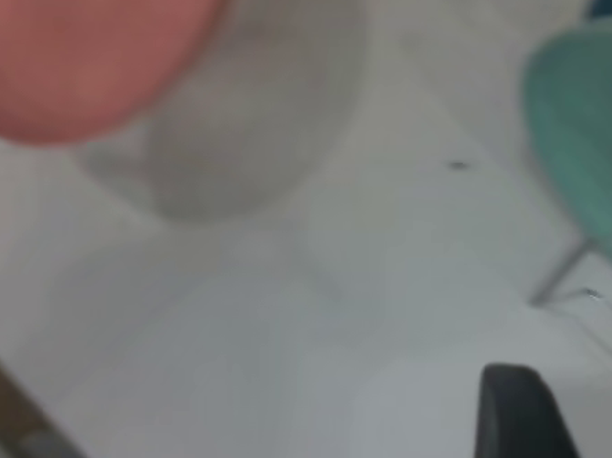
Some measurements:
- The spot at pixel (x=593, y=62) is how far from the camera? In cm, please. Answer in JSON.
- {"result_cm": 29.5}
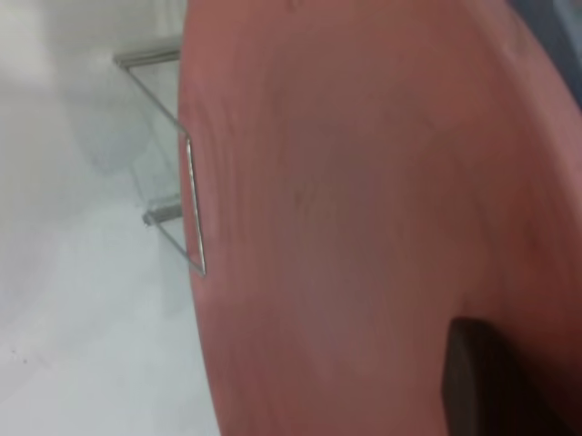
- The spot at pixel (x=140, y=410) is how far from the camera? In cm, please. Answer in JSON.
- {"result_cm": 35.6}
